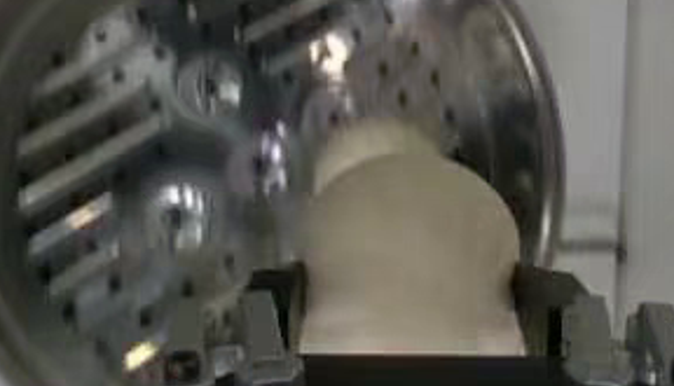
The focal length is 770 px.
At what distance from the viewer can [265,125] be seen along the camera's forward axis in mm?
425

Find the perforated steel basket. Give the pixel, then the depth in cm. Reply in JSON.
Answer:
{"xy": [155, 139], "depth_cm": 41.2}

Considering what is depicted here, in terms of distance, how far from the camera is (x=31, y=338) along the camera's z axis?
377mm

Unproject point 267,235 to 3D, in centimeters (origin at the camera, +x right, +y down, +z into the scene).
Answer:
(-3.7, 2.1, 42.0)

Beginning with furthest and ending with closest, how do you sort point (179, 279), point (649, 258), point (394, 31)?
point (649, 258) > point (394, 31) > point (179, 279)

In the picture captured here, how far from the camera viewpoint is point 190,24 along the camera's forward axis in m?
0.424

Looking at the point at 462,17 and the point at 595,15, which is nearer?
the point at 462,17

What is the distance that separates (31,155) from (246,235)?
117mm

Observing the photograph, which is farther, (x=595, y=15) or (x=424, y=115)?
(x=595, y=15)

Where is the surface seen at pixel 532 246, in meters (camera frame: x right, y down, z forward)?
(0.099, 0.026, 0.388)

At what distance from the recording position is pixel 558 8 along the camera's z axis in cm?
65.1

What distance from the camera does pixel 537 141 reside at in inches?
15.62

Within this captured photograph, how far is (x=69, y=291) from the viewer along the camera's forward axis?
1.294ft

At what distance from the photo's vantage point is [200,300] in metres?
0.409

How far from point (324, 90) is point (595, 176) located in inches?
12.21

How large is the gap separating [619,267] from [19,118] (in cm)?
47.4

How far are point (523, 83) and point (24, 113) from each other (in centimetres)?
26.0

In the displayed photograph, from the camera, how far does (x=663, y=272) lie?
59.5cm

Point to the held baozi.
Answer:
[408, 242]
